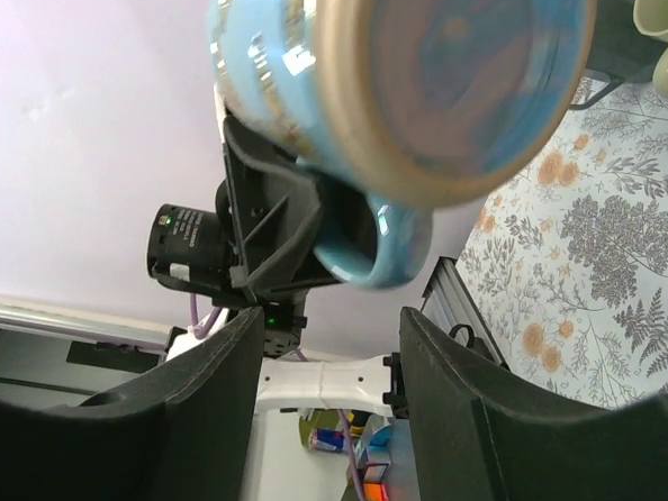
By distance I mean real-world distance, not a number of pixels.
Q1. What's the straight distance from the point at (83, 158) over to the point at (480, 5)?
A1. Approximately 75.7 centimeters.

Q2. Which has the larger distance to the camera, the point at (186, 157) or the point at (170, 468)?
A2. The point at (186, 157), it's more distant.

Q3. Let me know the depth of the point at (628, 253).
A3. Maybe 41.6 centimeters.

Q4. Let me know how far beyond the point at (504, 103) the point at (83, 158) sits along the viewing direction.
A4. Approximately 60.2 centimeters.

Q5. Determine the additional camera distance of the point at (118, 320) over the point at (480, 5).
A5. I'd say 75.9 centimeters.

